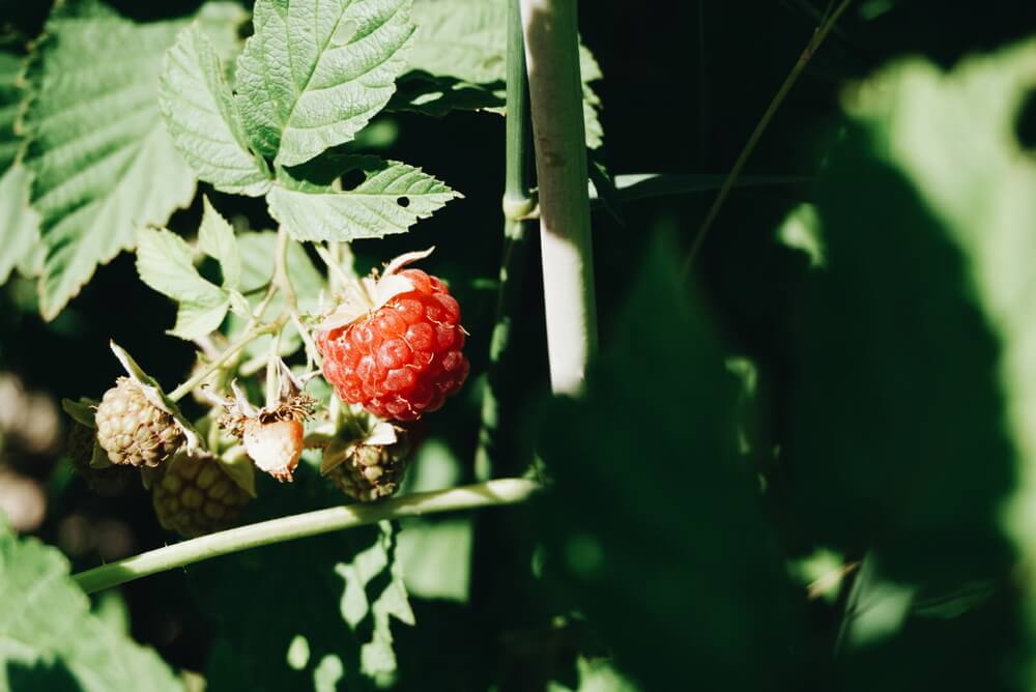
Hey, how wide's the red raspberry at pixel (x=399, y=352), in inches? Answer: Just about 0.7 in.
Give me the width of the unripe green raspberry at pixel (x=197, y=496), please. (Unit: inches) Answer: About 0.5 in, judging by the image.
How long would a straight line from the unripe green raspberry at pixel (x=197, y=496) to the green stalk at pixel (x=300, y=528) be, in inches? Answer: The distance is about 0.8 in.
